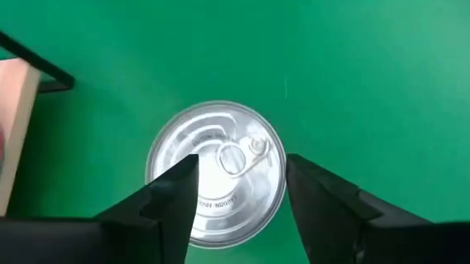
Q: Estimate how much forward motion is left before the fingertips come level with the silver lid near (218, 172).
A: approximately 34 millimetres
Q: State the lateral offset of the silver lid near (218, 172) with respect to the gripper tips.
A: left 12 millimetres
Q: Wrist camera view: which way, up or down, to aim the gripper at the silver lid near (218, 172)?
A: down
